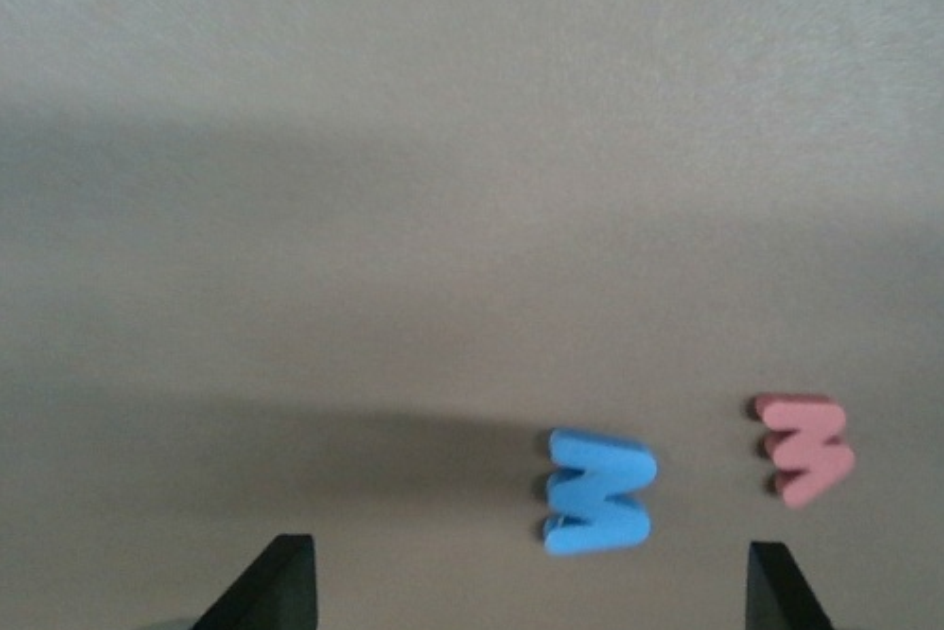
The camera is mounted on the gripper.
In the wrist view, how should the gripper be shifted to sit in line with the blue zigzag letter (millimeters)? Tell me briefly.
The move is 18 millimeters to the right and 9 millimeters up.

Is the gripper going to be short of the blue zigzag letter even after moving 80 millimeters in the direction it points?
No.

